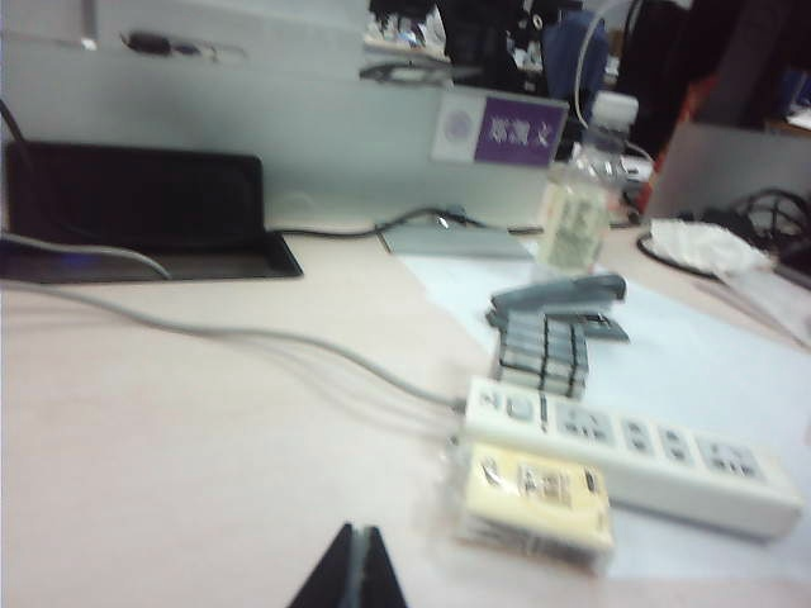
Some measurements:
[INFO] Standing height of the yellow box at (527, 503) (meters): 0.031
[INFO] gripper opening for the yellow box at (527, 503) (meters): 0.053
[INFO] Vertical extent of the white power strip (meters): 0.036
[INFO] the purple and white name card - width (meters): 0.079
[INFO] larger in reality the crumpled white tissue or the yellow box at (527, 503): crumpled white tissue
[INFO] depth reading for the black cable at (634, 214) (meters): 0.930
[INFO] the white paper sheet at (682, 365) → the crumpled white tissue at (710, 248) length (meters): 0.305
